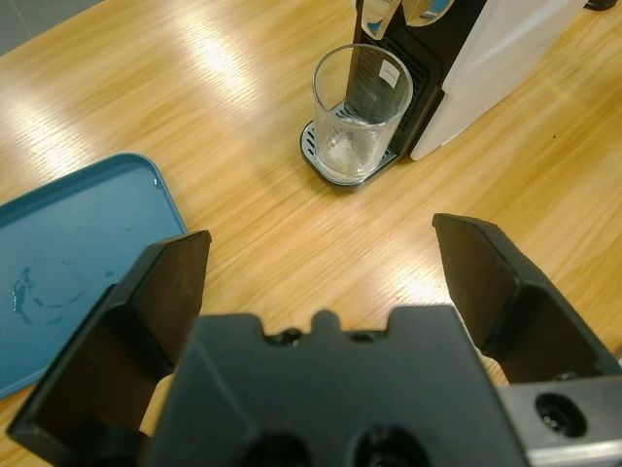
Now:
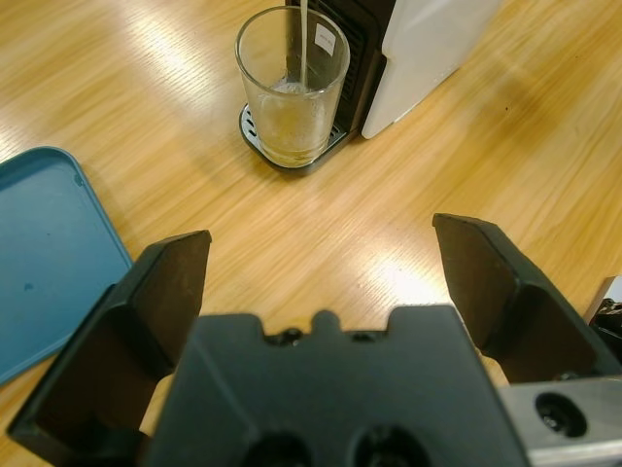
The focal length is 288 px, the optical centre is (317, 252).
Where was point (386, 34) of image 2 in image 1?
[448, 74]
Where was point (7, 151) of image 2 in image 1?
[93, 154]
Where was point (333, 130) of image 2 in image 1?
[385, 153]
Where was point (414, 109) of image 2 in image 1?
[462, 133]
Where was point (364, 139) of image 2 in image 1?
[412, 160]
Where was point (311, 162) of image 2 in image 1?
[361, 181]
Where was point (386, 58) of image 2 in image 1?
[444, 93]
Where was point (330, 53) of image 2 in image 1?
[393, 85]
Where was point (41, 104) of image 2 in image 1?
[125, 114]
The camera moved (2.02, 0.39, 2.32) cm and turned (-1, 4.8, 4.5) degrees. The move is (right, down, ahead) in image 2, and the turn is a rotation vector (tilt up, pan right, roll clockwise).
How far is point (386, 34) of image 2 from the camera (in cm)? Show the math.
Same point in image 1: (448, 74)
Lens distortion: small
Without the rotation = (448, 74) rotated by (1, -4.8, -4.5) degrees = (407, 64)
Disparity in y = 64 - 34 = 30 px
Pixels from centre = 64 - 252 = -188 px
Depth = (focal length * move down - pixels from centre * move ahead) / disparity = (288 * 0.39 - (-188) * 2.32) / 30 = (112.32 - (-436.16)) / 30 = 548.48 / 30 = 18.3 cm
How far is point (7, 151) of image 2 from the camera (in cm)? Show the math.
Same point in image 1: (93, 154)
Lens distortion: too large to triangulate
Depth ≈ 25.4 cm
